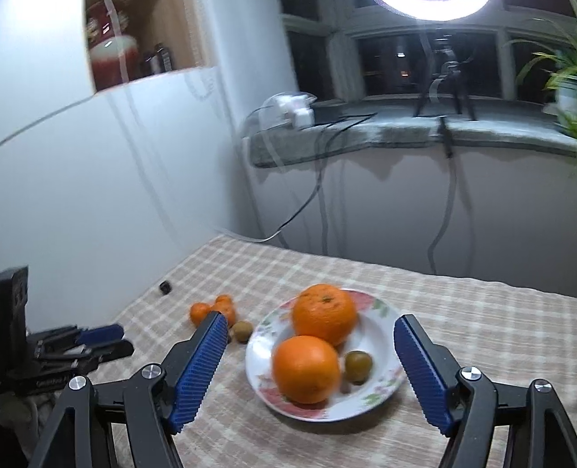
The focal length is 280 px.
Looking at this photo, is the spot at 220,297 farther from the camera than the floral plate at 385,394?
Yes.
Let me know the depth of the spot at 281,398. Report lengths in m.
0.234 m.
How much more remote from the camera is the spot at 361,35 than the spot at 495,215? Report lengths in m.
0.570 m.
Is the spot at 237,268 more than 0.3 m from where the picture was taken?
Yes.
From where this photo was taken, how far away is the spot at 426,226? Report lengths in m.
0.491 m.
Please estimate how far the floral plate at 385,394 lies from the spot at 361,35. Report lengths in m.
1.295 m.
